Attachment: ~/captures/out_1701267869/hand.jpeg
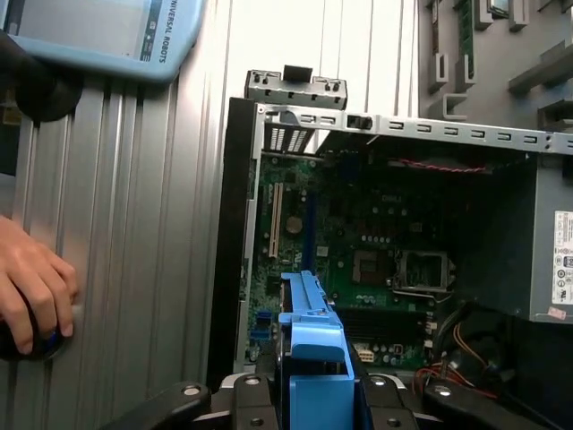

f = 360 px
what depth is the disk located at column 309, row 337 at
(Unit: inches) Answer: 4.7
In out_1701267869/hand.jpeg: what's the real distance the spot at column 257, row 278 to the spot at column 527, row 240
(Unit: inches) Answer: 10.6
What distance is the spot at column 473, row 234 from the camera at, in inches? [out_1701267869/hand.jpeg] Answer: 14.8
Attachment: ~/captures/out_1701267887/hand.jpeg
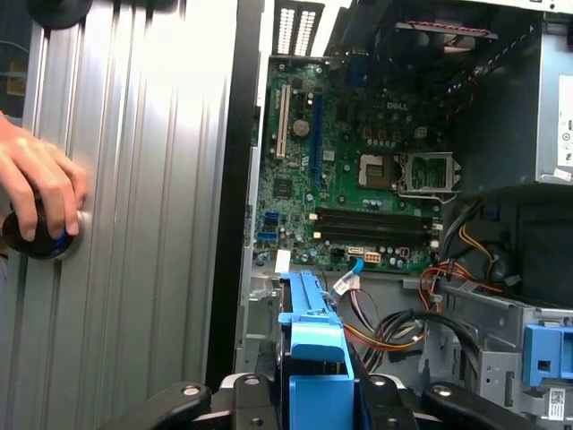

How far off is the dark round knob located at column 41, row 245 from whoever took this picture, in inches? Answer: 14.9
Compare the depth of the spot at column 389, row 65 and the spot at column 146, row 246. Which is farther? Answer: spot at column 146, row 246
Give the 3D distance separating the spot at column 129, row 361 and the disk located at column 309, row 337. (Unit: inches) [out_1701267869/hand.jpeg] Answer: 15.1
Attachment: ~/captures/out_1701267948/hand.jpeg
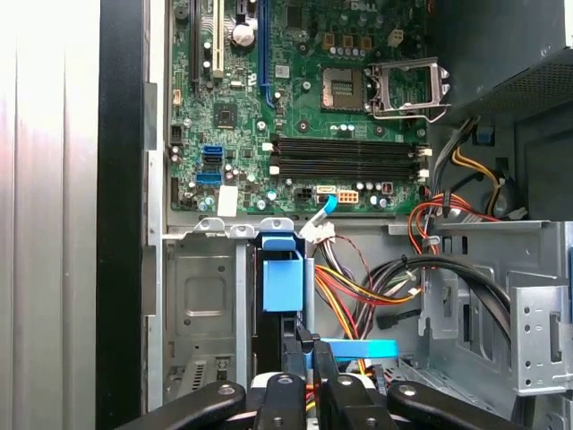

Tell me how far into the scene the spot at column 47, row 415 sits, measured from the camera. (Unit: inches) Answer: 12.0
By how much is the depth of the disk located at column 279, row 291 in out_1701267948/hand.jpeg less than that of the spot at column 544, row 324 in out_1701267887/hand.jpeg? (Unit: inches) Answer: 4.1
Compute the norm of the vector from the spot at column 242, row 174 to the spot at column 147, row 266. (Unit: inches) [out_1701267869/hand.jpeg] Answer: 9.1
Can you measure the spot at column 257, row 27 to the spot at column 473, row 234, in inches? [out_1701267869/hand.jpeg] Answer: 14.0
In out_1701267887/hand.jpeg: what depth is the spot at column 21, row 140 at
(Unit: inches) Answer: 14.5
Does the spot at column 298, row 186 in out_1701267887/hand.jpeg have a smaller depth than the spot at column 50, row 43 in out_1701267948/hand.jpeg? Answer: no
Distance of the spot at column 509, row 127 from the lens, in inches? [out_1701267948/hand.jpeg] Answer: 14.5
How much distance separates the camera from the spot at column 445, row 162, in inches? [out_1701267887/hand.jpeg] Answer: 16.3
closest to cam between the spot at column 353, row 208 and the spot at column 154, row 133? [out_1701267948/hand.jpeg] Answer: spot at column 154, row 133
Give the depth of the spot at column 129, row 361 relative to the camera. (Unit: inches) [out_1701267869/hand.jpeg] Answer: 16.6
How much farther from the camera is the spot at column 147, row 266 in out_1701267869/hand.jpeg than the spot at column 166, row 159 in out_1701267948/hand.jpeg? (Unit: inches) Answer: 4.6
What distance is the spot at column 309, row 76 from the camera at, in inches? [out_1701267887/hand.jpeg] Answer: 16.8
